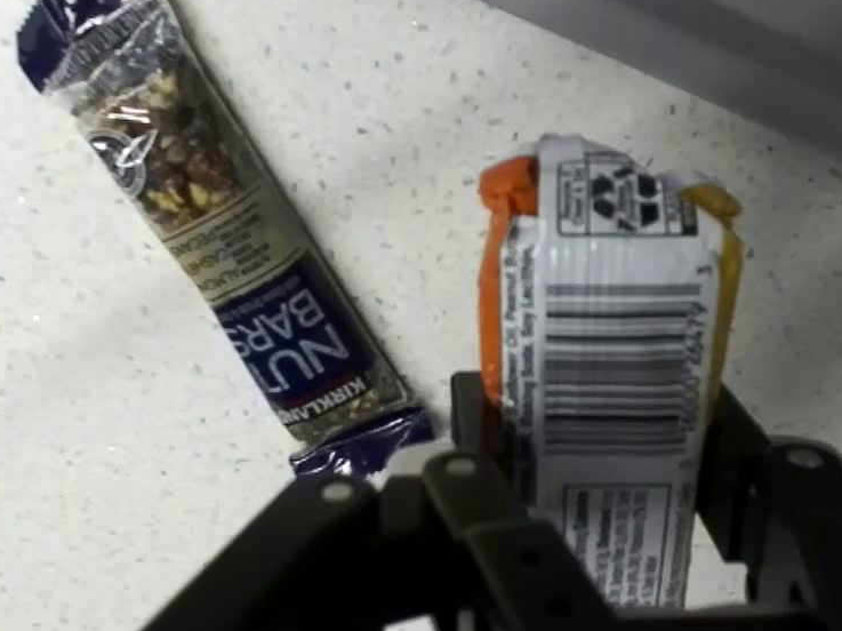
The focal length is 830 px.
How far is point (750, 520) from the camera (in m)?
0.130
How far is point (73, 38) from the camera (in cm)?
21.1
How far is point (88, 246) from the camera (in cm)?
24.8
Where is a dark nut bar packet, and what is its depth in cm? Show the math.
Location: (107, 58)
Opposite edges: (172, 255), (277, 185)
Size in pixels = √((277 − 172)² + (255 − 185)²) = 126 px
Real size ≈ 3.4 cm
Depth = focal length × real size / size in pixels = 830 × 3.4 / 126 = 22.4 cm
